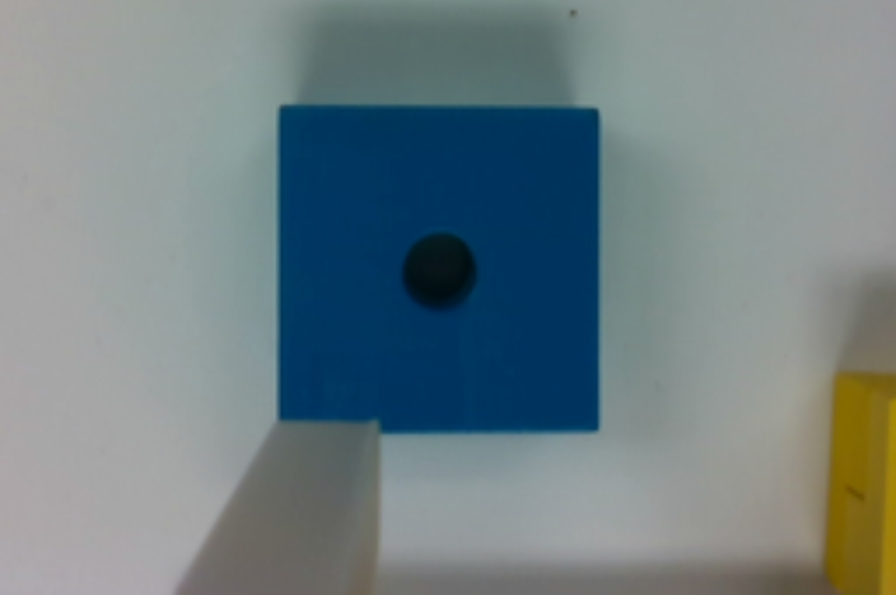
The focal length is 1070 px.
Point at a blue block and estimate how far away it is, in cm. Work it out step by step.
Position in the image: (498, 358)
Edge pixels: (439, 110), (439, 428)
Span in the image = 428 - 110 = 318 px
True span ≈ 6.5 cm
Depth = focal length * true span / span in the image = 1070 * 6.5 / 318 = 21.9 cm
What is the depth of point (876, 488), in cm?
22.8
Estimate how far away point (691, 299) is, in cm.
25.1
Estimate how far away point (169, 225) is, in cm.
24.8
